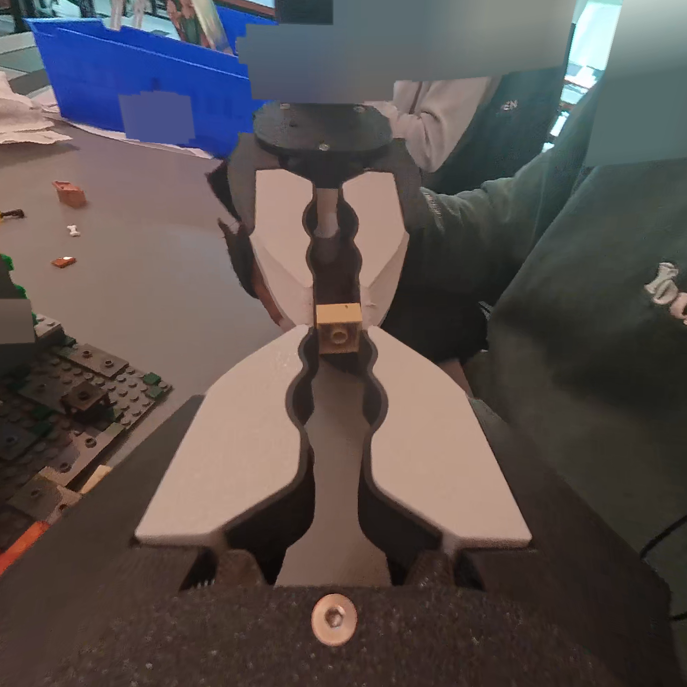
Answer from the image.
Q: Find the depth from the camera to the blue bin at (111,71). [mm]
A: 502 mm
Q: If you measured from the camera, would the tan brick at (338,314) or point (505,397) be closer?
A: the tan brick at (338,314)
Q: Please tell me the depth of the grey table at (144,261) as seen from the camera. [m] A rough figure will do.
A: 0.34 m
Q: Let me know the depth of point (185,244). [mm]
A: 372 mm
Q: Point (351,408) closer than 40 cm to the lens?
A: yes
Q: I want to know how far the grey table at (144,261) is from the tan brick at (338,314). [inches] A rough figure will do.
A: 11 in
